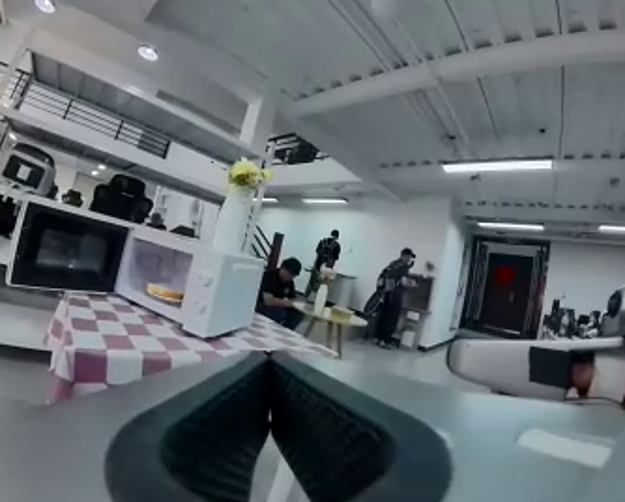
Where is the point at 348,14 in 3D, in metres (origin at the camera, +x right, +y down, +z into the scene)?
(0.318, -1.701, 1.644)

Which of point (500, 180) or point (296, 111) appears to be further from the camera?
point (500, 180)

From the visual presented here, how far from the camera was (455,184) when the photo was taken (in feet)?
14.431

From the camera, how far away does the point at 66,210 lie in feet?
2.018

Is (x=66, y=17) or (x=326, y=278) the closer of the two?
(x=326, y=278)

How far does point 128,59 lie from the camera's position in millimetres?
3970

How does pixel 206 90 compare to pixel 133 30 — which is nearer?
pixel 133 30

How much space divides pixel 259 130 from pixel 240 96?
1.435ft

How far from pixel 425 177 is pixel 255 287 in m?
3.842

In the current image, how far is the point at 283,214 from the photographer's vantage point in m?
5.856

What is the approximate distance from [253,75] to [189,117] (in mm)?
1213

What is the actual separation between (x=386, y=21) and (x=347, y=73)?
2.447 feet

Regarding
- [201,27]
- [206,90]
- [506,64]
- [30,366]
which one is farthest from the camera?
[206,90]

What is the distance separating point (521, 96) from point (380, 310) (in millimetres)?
3459

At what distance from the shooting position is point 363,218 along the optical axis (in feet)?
17.165

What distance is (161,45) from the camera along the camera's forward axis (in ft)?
6.076

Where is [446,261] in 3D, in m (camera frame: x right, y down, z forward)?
(2.325, 0.209, 4.786)

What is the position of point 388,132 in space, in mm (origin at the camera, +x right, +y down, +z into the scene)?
(967, -1448, 3286)

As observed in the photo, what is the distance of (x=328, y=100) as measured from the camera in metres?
2.658

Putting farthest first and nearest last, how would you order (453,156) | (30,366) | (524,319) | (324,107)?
(524,319) > (453,156) > (324,107) > (30,366)

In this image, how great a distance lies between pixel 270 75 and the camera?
2.578m

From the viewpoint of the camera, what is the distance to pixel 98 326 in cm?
55.6

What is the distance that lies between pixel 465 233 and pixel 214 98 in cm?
558.6
